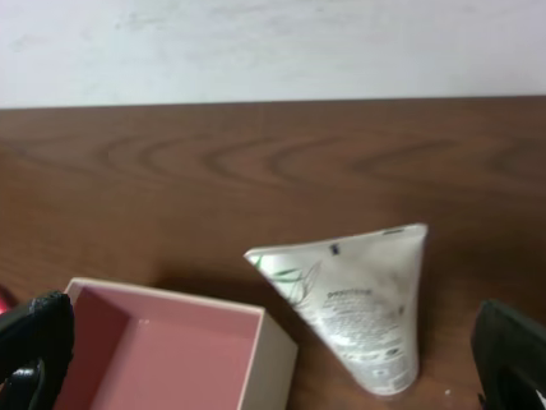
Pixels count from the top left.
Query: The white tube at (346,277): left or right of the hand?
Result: right
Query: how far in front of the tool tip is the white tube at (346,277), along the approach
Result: 7.7 cm
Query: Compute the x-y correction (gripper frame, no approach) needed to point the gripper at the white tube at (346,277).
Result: right 3.4 cm / down 4.5 cm
